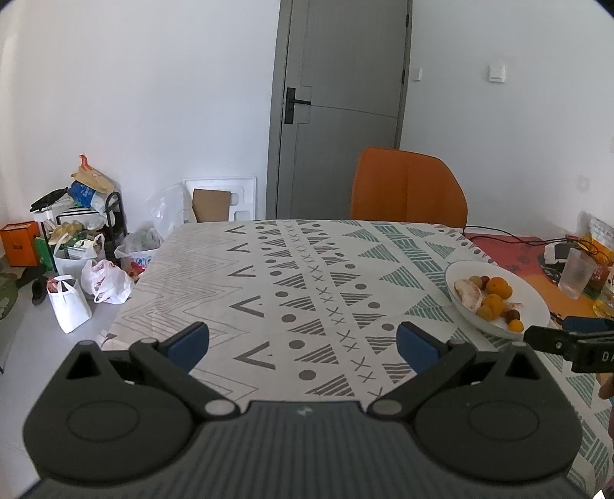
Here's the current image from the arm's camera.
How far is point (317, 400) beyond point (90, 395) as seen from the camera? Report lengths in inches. 8.2 in
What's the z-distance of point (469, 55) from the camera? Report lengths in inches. 39.4 in
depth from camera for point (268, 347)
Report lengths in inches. 12.6 in
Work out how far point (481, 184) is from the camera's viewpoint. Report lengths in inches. 44.5 in
